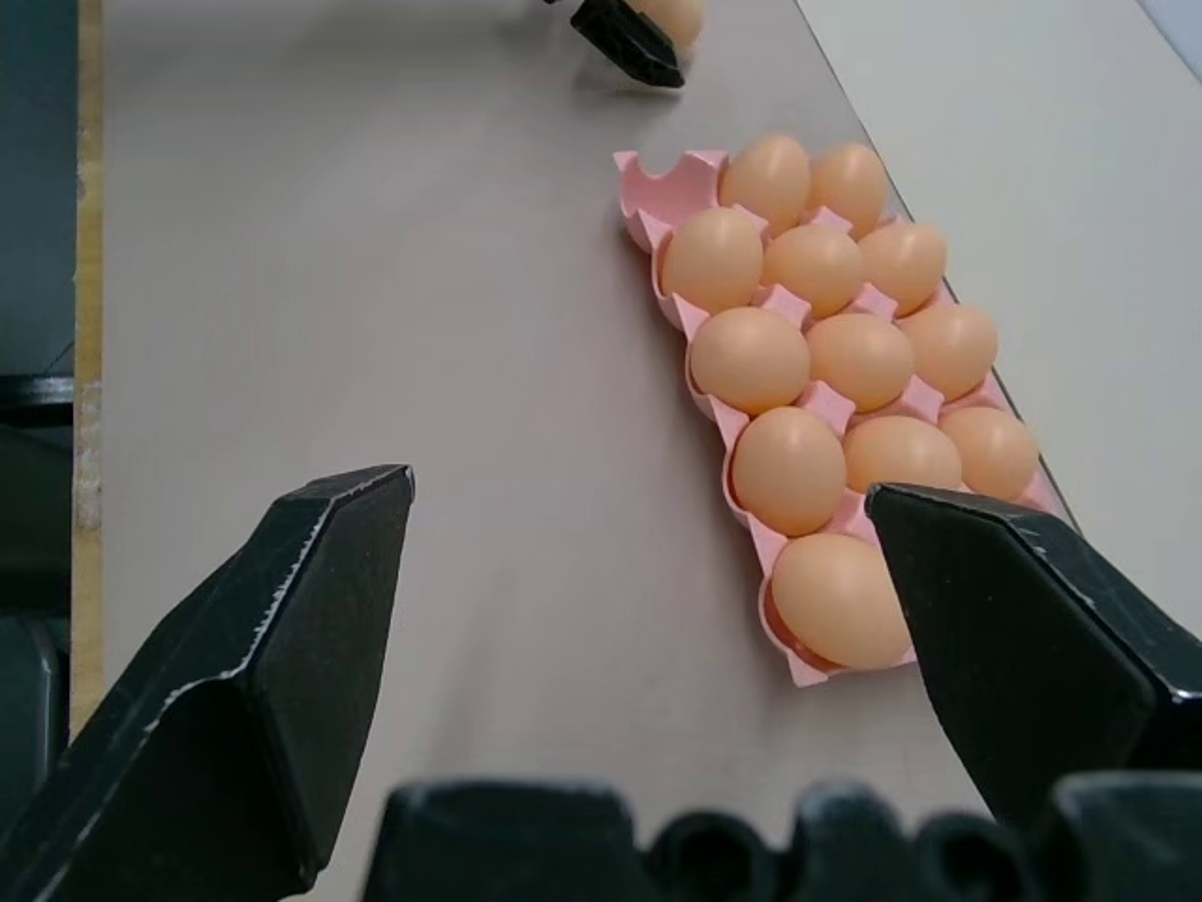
> Depth estimate for the egg located at (785, 468), please. Answer in a sentence.
Its depth is about 24.4 centimetres.
> the egg located at (785, 468) how wide
Answer in a sentence.
I'd put it at 3.9 centimetres.
